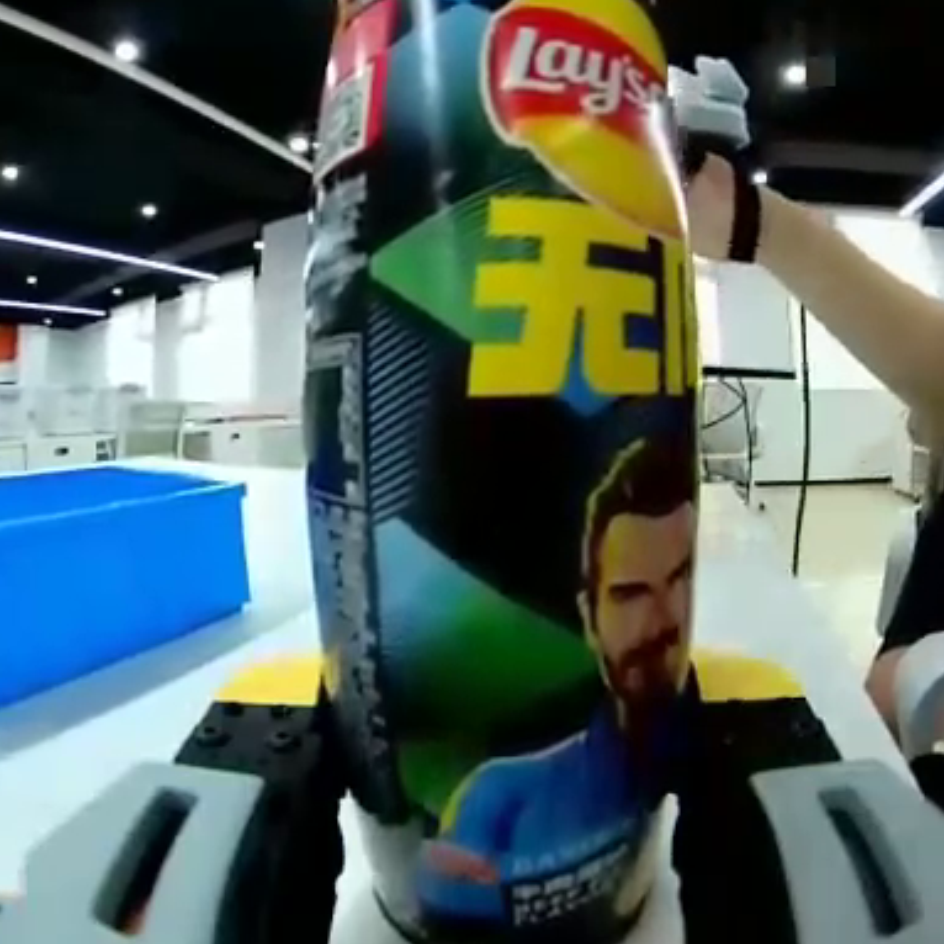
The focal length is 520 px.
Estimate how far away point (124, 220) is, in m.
3.83
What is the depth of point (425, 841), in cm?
6.0
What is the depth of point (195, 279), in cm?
509.9
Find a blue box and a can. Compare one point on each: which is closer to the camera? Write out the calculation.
Blue box: pixel (99, 536), depth ~ 17.2 cm
Can: pixel (504, 333), depth ~ 5.7 cm
Comparison: 5.7 < 17.2
Answer: can
